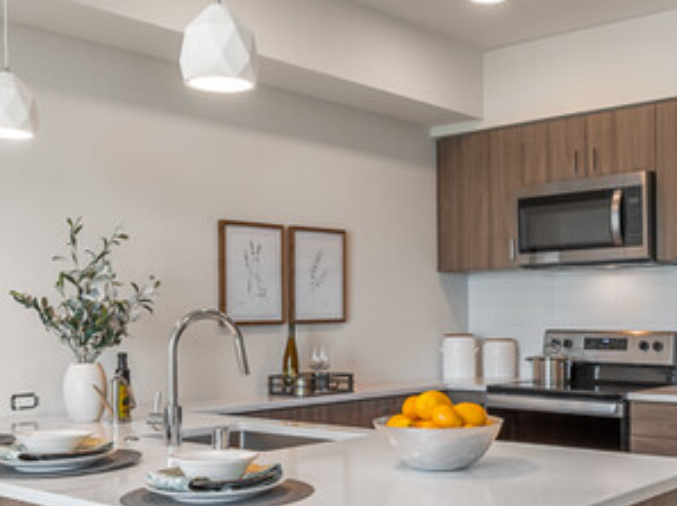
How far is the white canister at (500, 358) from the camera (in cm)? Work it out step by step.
Edges: (500, 338), (500, 384)
Real size: about 25.3 cm
Size in the image = 384 - 338 = 46 px
Focal length: about 920 px
Depth = focal length * real size / size in the image = 920 * 25.3 / 46 = 506.0 cm
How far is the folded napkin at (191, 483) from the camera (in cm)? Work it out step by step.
Edges: (146, 482), (283, 475)
Real size: about 25.5 cm
Size in the image = sqrt((283 - 146)^2 + (482 - 475)^2) = 137 px
Depth = focal length * real size / size in the image = 920 * 25.5 / 137 = 171.2 cm
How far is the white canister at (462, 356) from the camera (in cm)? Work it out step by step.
Edges: (460, 333), (460, 385)
Real size: about 28.1 cm
Size in the image = 385 - 333 = 52 px
Depth = focal length * real size / size in the image = 920 * 28.1 / 52 = 497.2 cm
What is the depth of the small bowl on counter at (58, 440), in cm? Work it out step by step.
Edges: (15, 440), (91, 437)
Real size: about 17.0 cm
Size in the image = sqrt((91 - 15)^2 + (440 - 437)^2) = 76 px
Depth = focal length * real size / size in the image = 920 * 17.0 / 76 = 205.8 cm
